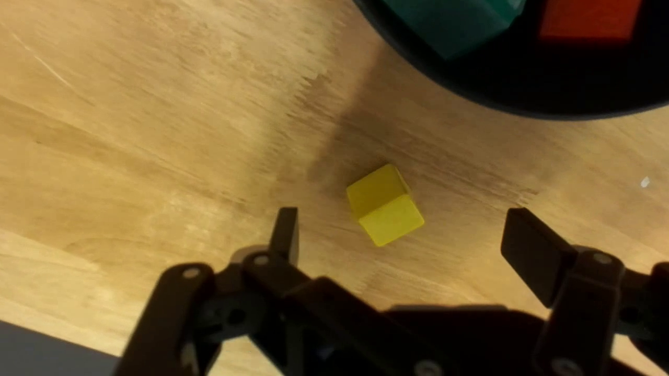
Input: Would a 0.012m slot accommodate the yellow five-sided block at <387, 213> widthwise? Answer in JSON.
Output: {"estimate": false}
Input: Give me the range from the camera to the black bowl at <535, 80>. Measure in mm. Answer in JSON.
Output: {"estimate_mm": 128}
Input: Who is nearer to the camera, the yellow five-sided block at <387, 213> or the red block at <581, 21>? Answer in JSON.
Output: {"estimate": "red block"}
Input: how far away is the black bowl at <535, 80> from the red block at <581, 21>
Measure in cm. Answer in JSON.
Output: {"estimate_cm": 2.8}
